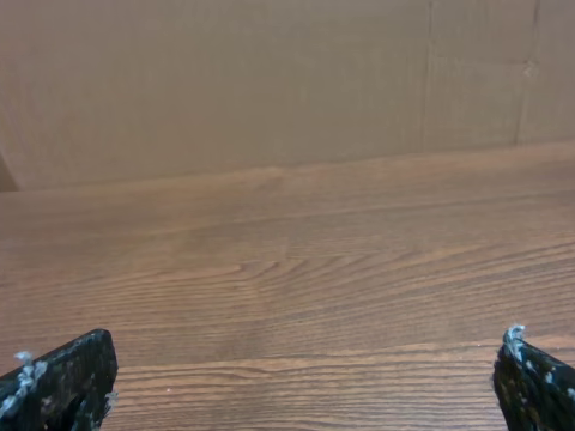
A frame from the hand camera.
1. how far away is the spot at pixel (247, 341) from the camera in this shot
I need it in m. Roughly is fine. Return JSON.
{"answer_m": 0.32}
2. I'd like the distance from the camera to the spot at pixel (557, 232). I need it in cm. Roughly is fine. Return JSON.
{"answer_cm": 38}
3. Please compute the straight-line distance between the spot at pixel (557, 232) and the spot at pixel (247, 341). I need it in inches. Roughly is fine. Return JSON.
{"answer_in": 13}
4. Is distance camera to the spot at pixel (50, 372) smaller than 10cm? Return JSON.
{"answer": true}
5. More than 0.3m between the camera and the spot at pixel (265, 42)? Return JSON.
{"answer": true}
